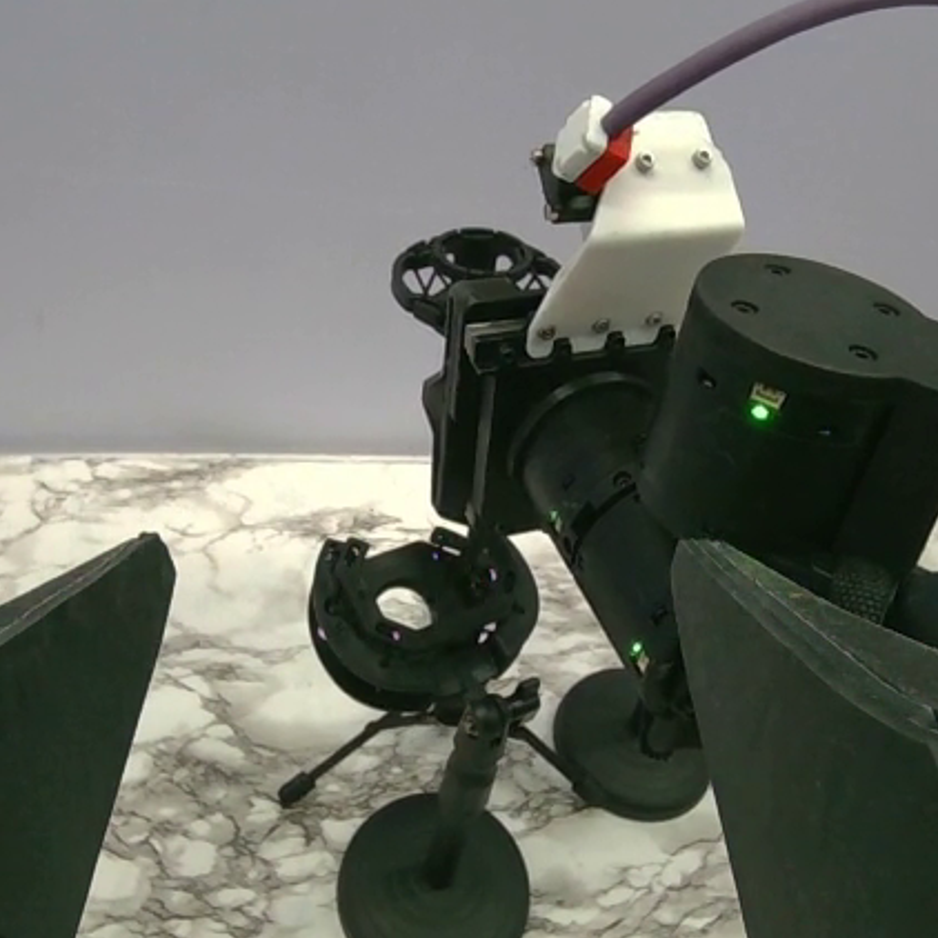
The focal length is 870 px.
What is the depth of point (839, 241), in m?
0.715
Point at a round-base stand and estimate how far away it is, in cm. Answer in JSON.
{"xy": [639, 787], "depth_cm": 55.2}
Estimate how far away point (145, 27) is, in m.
0.535
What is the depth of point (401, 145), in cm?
60.8
